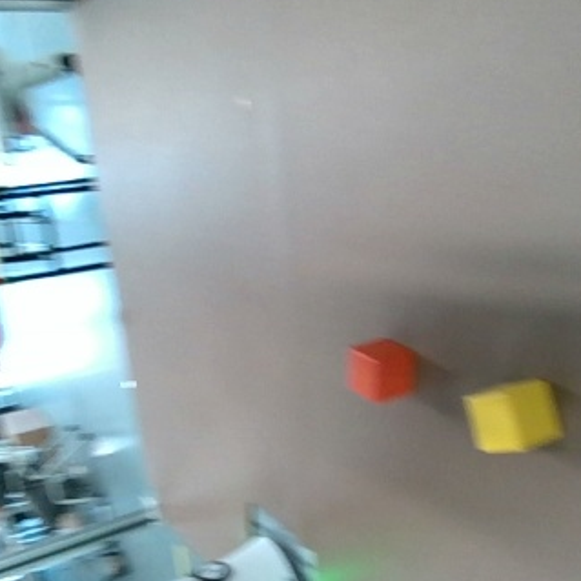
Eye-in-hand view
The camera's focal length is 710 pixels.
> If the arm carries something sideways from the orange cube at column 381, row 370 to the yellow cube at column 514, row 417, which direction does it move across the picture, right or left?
right
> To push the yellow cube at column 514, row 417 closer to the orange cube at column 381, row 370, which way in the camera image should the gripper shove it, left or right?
left
